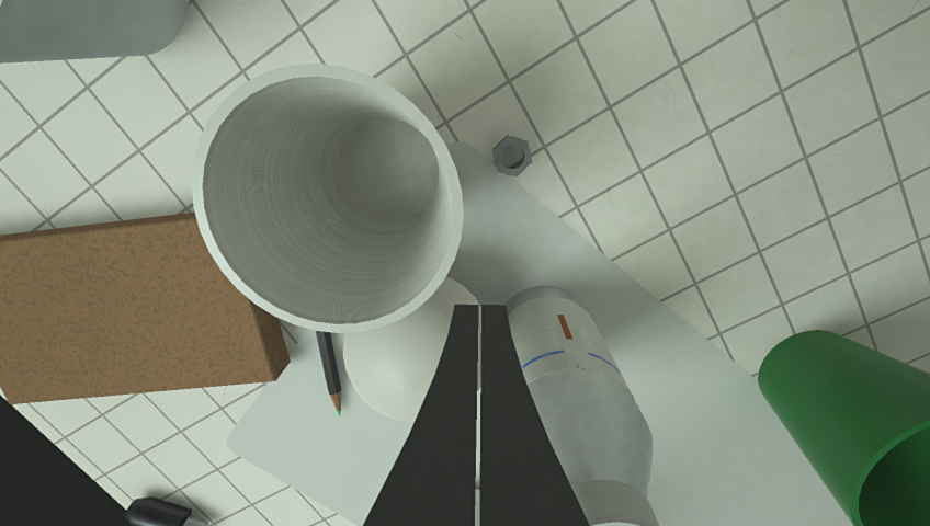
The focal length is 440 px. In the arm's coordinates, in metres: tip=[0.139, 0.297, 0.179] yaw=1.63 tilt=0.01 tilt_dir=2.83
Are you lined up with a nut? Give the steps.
Nut: at (519, 167)
Spot straight below the gripper: (480, 232)
Offset right in the image ≈ 0.017 m
Offset up in the image ≈ 0.033 m
Image right, in the arm's axes = (cos(yaw), sin(yaw)) = (cos(1.63), sin(1.63)) = (-0.059, 0.998)
Image up, in the arm's axes = (-sin(yaw), cos(yaw)) = (-0.998, -0.059)
Move = offset right · image right + offset up · image up = 0.017 · (-0.059, 0.998) + 0.033 · (-0.998, -0.059) = (-0.034, 0.015) m
New position = tip + move = (0.139, 0.297) + (-0.034, 0.015) = (0.105, 0.312) m
Distance to move = √((-0.034)² + 0.015²) = 0.037 m
Lined up (within 0.02 m)? 0.037 ≥ 0.02, so no
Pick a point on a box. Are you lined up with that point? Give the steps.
Box: at (126, 313)
Spot straight below the gripper: (480, 232)
Offset right in the image ≈ -0.173 m
Offset up in the image ≈ -0.038 m
Image right, in the arm's axes = (cos(yaw), sin(yaw)) = (cos(1.63), sin(1.63)) = (-0.059, 0.998)
Image up, in the arm's axes = (-sin(yaw), cos(yaw)) = (-0.998, -0.059)
Move = offset right · image right + offset up · image up = -0.173 · (-0.059, 0.998) + (-0.038) · (-0.998, -0.059) = (0.048, -0.170) m
New position = tip + move = (0.139, 0.297) + (0.048, -0.170) = (0.187, 0.127) m
Distance to move = √(0.048² + (-0.170)²) = 0.177 m
Lined up (within 0.02 m)? 0.177 ≥ 0.02, so no
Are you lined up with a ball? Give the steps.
Ball: at (405, 354)
Spot straight below the gripper: (480, 232)
Offset right in the image ≈ -0.029 m
Offset up in the image ≈ -0.031 m
Image right, in the arm's axes = (cos(yaw), sin(yaw)) = (cos(1.63), sin(1.63)) = (-0.059, 0.998)
Image up, in the arm's axes = (-sin(yaw), cos(yaw)) = (-0.998, -0.059)
Move = offset right · image right + offset up · image up = -0.029 · (-0.059, 0.998) + (-0.031) · (-0.998, -0.059) = (0.033, -0.027) m
New position = tip + move = (0.139, 0.297) + (0.033, -0.027) = (0.172, 0.270) m
Distance to move = √(0.033² + (-0.027)²) = 0.043 m
Lined up (within 0.02 m)? 0.043 ≥ 0.02, so no
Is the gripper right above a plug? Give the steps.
Plug: at (160, 514)
Spot straight below the gripper: (480, 232)
Offset right in the image ≈ -0.193 m
Offset up in the image ≈ -0.177 m
Image right, in the arm's axes = (cos(yaw), sin(yaw)) = (cos(1.63), sin(1.63)) = (-0.059, 0.998)
Image up, in the arm's axes = (-sin(yaw), cos(yaw)) = (-0.998, -0.059)
Move = offset right · image right + offset up · image up = -0.193 · (-0.059, 0.998) + (-0.177) · (-0.998, -0.059) = (0.188, -0.182) m
New position = tip + move = (0.139, 0.297) + (0.188, -0.182) = (0.327, 0.115) m
Distance to move = √(0.188² + (-0.182)²) = 0.262 m
Lined up (within 0.02 m)? 0.262 ≥ 0.02, so no
